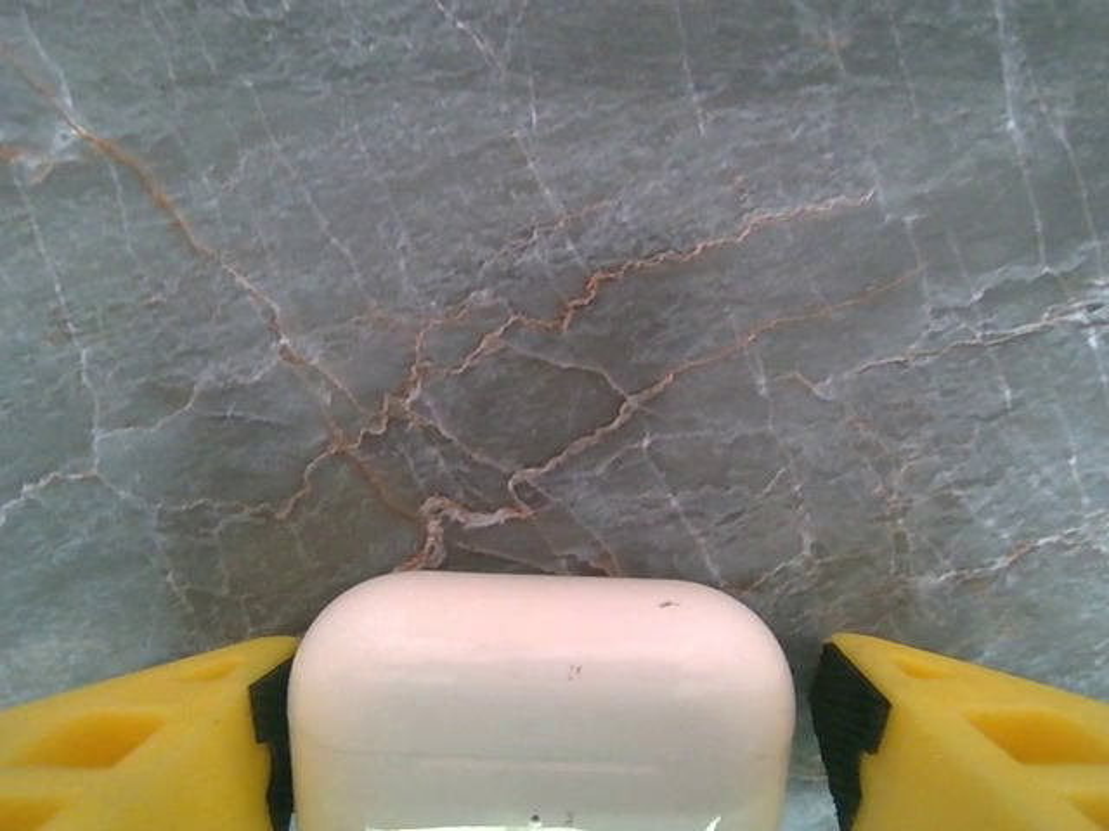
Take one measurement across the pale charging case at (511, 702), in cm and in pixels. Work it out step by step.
True span ~ 5.6 cm
Opposite edges: (290, 702), (792, 702)
Apparent span = 792 - 290 = 502 px
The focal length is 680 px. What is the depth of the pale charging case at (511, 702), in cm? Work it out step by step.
Depth = focal length * true span / apparent span = 680 * 5.6 / 502 = 7.6 cm
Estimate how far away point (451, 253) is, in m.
0.085
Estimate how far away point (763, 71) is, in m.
0.081
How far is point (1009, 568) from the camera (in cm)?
9.0
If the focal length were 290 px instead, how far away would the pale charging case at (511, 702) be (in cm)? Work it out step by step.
Depth = focal length * true span / apparent span = 290 * 5.6 / 502 = 3.2 cm
